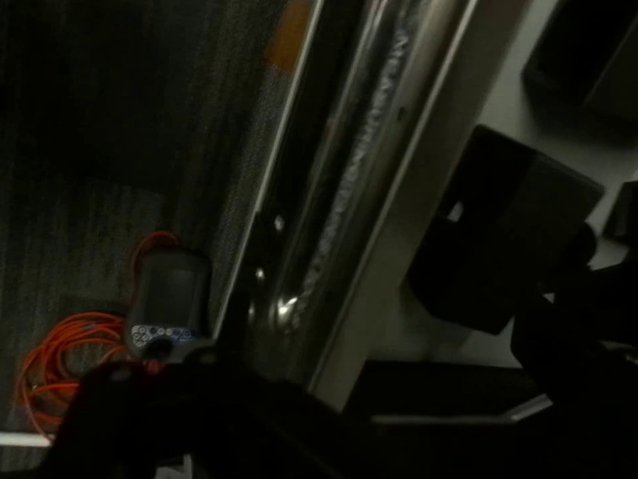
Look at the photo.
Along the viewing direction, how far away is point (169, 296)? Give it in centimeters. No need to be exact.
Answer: Approximately 115 centimeters.
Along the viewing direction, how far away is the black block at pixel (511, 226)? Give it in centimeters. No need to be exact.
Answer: About 22 centimeters from the camera.
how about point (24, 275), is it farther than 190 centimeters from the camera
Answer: no
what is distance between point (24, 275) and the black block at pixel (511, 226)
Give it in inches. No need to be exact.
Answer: Straight line: 45 inches.
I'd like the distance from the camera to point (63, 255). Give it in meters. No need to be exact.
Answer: That's 1.08 meters.
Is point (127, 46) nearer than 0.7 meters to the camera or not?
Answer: no
